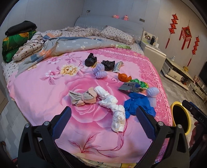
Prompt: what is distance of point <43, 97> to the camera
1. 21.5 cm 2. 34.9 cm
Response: 1

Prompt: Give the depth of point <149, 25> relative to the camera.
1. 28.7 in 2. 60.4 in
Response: 2

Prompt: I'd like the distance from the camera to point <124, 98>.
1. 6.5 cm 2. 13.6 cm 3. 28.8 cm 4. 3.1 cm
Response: 3

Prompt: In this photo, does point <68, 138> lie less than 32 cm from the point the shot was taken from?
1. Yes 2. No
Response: 1

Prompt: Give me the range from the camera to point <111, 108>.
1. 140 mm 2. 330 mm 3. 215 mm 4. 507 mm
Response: 3

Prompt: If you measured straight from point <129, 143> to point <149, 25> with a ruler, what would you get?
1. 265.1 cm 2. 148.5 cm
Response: 1

